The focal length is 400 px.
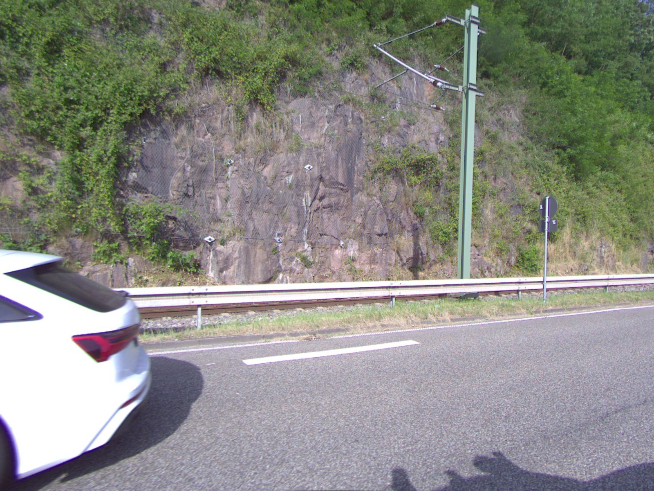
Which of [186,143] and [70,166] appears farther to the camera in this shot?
[186,143]

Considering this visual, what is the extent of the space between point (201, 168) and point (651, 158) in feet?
132

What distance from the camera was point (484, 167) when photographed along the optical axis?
21.7 meters

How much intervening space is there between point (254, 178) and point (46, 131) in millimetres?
6224

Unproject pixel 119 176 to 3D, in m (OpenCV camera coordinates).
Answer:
(-6.47, -2.07, 12.81)

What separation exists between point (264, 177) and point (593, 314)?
1100 centimetres

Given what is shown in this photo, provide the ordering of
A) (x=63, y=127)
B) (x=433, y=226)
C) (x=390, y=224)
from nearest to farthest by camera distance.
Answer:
1. (x=63, y=127)
2. (x=390, y=224)
3. (x=433, y=226)

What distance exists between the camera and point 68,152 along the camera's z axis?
40.5 ft

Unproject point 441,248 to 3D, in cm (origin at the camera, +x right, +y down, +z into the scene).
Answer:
(551, 13, 1916)

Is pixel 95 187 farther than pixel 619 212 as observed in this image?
No

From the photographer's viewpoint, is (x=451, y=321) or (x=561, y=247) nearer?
(x=451, y=321)

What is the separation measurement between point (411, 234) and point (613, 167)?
2248 centimetres

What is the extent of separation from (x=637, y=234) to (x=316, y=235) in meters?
27.3

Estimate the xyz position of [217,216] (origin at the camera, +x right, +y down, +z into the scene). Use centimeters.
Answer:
(-388, -97, 1441)

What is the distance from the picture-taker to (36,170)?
11860 millimetres

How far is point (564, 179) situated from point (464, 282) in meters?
22.2

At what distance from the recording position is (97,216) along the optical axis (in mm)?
12538

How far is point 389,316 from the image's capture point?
25.9 ft

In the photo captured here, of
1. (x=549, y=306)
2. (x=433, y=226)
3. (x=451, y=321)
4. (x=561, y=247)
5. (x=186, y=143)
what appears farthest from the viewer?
(x=561, y=247)

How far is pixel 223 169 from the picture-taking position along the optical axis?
1455 cm

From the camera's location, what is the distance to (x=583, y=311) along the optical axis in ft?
30.0

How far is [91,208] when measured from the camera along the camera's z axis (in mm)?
12195

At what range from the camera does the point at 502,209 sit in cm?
2255
